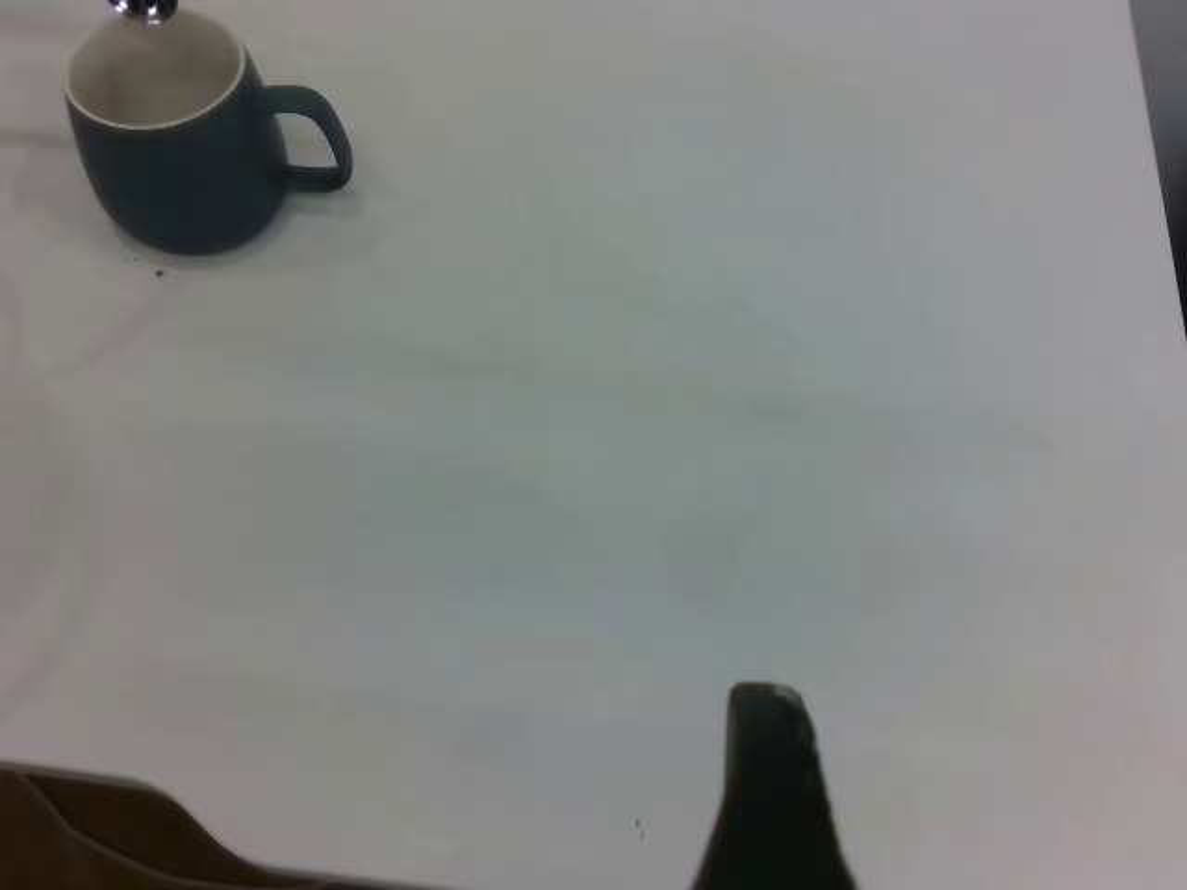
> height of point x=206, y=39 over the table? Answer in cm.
~9.4cm
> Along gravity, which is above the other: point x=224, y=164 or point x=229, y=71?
point x=229, y=71
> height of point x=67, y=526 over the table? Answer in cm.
~0.0cm
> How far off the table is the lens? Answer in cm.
~46.9cm
